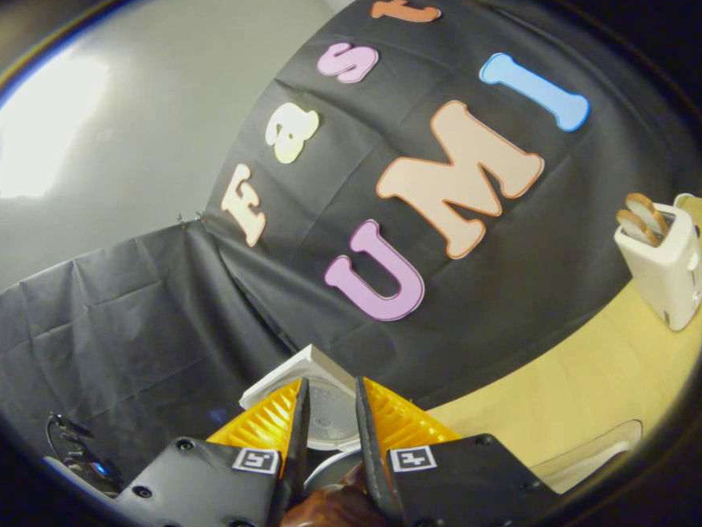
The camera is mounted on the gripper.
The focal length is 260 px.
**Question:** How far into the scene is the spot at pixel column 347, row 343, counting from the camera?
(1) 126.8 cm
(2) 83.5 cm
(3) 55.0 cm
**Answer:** (2)

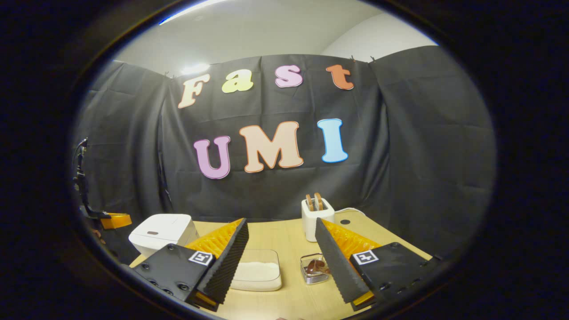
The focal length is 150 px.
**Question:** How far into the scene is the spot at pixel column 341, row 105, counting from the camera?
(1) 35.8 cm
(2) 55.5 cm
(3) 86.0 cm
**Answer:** (3)

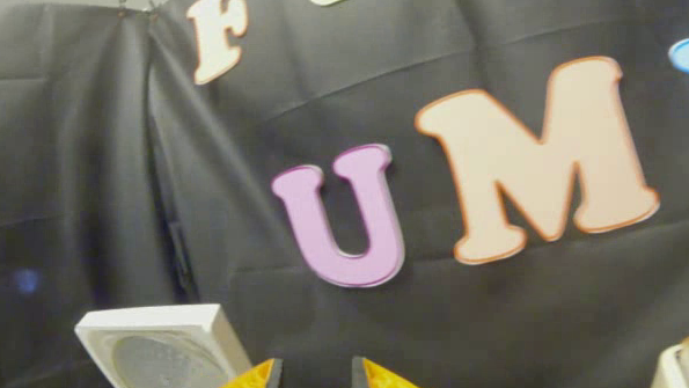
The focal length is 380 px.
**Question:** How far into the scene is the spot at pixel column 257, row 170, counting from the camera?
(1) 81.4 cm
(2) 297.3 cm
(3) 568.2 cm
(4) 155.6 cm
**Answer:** (1)

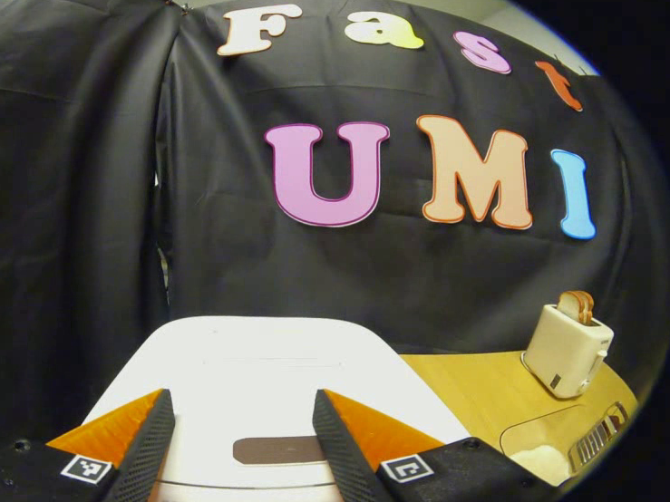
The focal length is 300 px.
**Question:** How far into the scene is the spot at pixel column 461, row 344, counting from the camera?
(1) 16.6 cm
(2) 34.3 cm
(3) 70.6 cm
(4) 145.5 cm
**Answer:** (3)

